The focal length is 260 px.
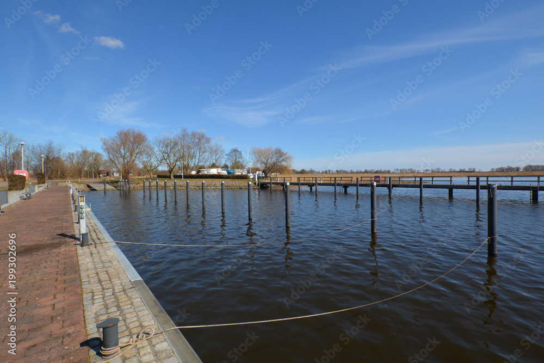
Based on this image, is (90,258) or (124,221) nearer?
(90,258)

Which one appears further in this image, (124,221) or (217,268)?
(124,221)

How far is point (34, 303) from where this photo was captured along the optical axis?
4.37m

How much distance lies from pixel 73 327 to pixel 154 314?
1065 millimetres

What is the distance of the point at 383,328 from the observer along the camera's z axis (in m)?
4.42

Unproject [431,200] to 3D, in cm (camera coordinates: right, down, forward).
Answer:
(1585, 189, 2533)

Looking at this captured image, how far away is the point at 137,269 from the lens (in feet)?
23.8

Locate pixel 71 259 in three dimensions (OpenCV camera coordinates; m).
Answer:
(-5.19, 2.03, 6.61)

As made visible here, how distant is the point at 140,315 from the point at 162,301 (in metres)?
1.48

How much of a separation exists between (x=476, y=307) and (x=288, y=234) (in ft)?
23.3

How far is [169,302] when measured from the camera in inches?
212

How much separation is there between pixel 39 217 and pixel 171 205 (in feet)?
32.7

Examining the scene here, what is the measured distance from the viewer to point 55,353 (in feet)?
10.2

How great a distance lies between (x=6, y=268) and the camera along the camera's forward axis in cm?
596

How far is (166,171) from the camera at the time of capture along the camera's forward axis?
255 ft

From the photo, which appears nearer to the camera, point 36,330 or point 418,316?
point 36,330

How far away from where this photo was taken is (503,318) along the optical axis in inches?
185

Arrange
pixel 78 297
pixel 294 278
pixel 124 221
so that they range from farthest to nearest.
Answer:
pixel 124 221 → pixel 294 278 → pixel 78 297

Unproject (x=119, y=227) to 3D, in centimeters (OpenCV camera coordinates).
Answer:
(-779, 236, 1303)

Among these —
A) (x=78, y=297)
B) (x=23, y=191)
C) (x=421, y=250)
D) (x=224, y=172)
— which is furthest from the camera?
(x=224, y=172)

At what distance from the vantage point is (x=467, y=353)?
3805 millimetres

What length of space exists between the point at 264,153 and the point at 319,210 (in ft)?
160

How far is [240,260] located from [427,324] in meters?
5.07
